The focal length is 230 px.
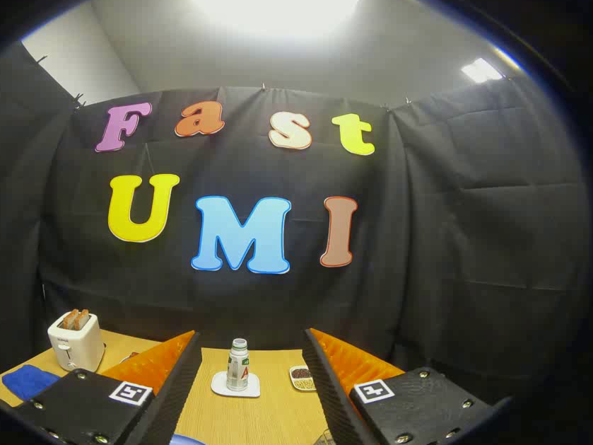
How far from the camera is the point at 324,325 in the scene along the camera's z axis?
605 mm

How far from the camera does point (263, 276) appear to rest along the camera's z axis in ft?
1.91

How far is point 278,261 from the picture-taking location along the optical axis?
591mm

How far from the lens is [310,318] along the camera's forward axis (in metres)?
0.60

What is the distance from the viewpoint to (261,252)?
585 mm

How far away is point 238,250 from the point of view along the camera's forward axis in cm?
57.4

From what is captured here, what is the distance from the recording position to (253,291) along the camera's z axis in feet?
1.88

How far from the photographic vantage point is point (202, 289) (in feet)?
1.80
